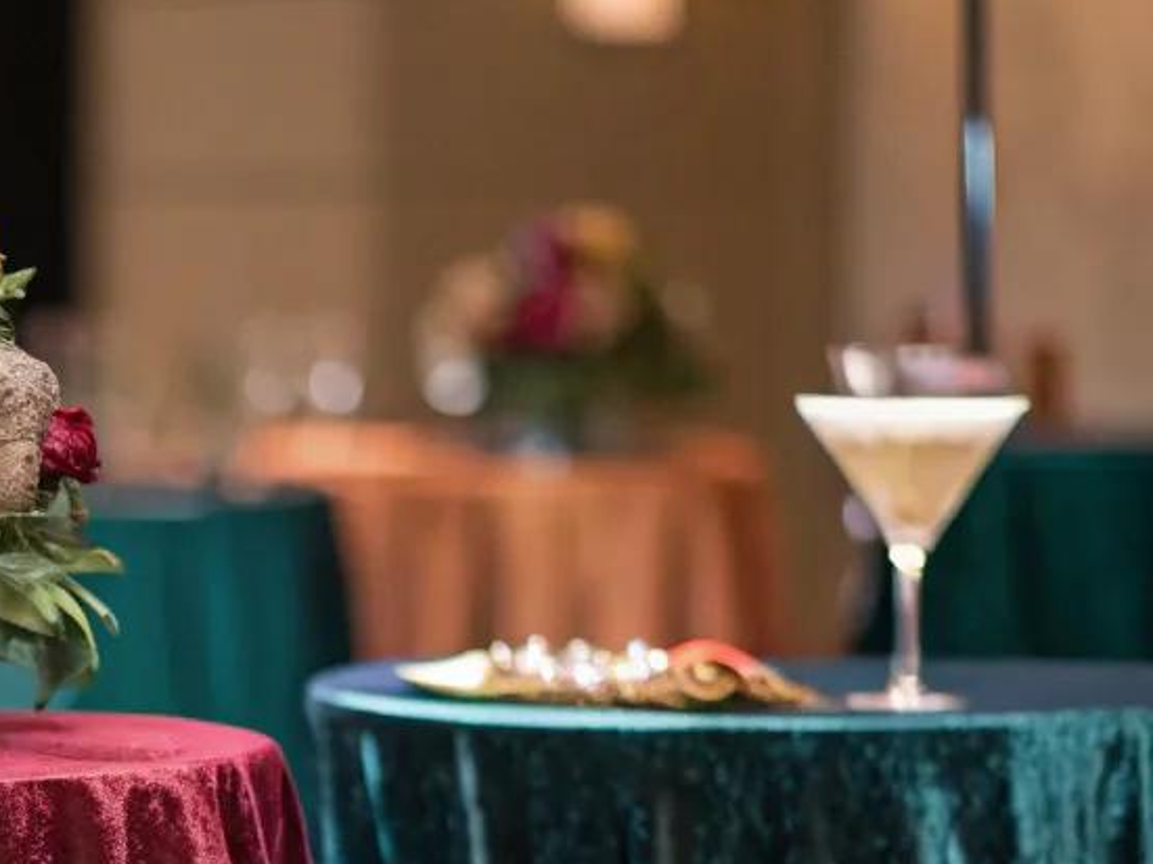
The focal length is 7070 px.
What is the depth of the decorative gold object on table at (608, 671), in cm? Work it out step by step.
Opposite edges: (401, 676), (800, 684)
Actual size ≈ 26.0 cm
Apparent size = √((800 - 401)² + (684 - 676)²) = 399 px
Depth = focal length · actual size / apparent size = 7070 · 26.0 / 399 = 460.7 cm
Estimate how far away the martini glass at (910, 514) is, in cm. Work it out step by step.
Opposite edges: (910, 396), (910, 712)
Actual size ≈ 21.3 cm
Apparent size = 712 - 396 = 316 px
Depth = focal length · actual size / apparent size = 7070 · 21.3 / 316 = 476.6 cm
